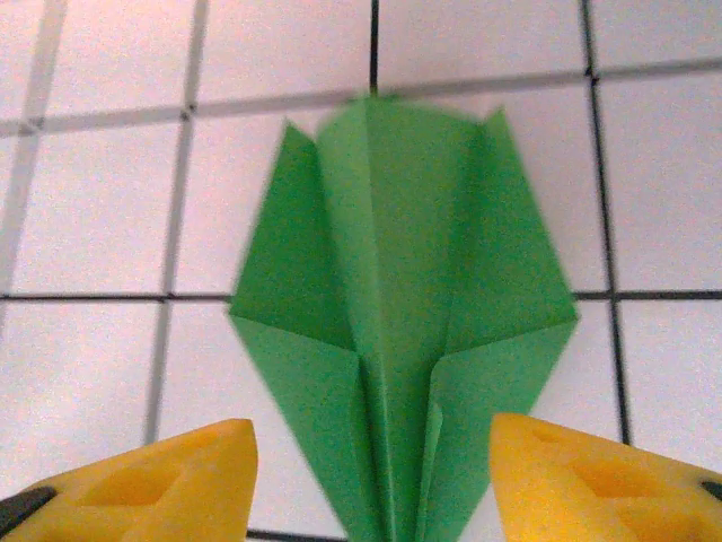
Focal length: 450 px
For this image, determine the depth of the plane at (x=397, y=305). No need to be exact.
7 inches
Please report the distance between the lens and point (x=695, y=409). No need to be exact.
6 inches
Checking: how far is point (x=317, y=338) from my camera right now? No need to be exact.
7 inches
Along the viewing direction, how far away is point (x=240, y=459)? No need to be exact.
3 inches
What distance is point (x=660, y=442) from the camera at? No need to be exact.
6 inches
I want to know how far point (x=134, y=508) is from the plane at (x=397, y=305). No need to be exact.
5 inches
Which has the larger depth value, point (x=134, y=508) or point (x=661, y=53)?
point (x=661, y=53)
